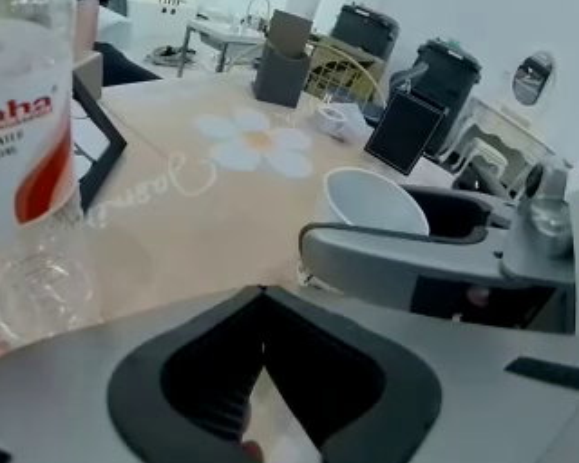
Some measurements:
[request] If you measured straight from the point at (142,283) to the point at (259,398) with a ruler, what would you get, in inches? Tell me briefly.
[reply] 4.0 inches or so.
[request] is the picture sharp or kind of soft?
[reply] kind of soft and blurry
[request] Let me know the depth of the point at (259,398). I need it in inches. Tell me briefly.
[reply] Its depth is about 6.1 inches.
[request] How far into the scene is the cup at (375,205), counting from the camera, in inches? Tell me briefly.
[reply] 7.7 inches, roughly.
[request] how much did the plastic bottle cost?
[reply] can't tell its price from the photo.
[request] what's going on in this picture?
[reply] a gripper is over a tan table with a flower design, with a white cup, a clear plastic bottle and a few dark items on it, and there are black bins and white furniture in the background.
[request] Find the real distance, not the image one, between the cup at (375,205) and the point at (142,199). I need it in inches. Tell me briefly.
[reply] About 7.4 inches, straight-line.
